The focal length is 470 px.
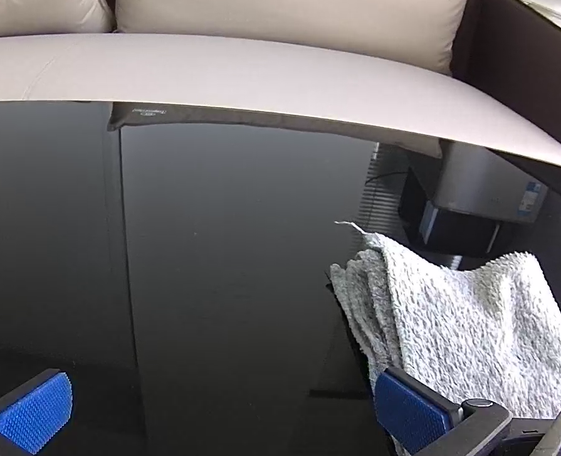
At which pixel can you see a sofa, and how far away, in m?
[184, 73], 0.717 m

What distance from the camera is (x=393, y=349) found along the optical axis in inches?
8.12

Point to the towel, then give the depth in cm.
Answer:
(466, 318), 22.2 cm

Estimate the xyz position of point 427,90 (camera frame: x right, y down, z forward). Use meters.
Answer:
(0.301, -0.279, 0.891)

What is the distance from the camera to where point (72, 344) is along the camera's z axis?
8.07 inches

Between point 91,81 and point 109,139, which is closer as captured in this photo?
point 109,139

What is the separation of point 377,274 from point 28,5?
3.666 feet

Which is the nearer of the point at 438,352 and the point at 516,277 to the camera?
the point at 438,352

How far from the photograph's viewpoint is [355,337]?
0.23 meters

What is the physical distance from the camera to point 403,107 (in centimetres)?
73.6

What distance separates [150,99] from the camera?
1.943 ft

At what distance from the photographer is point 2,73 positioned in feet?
2.22

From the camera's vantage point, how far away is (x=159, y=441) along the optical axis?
0.555 feet

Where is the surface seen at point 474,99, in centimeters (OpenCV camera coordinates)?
(42.6, -28.2, 93.5)

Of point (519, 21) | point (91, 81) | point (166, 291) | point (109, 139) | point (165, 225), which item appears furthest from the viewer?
point (519, 21)

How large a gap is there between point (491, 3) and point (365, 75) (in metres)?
0.61

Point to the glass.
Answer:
(59, 231)

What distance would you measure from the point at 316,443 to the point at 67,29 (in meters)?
1.18

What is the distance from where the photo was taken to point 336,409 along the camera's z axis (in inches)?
7.69

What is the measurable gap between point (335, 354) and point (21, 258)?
7.53 inches
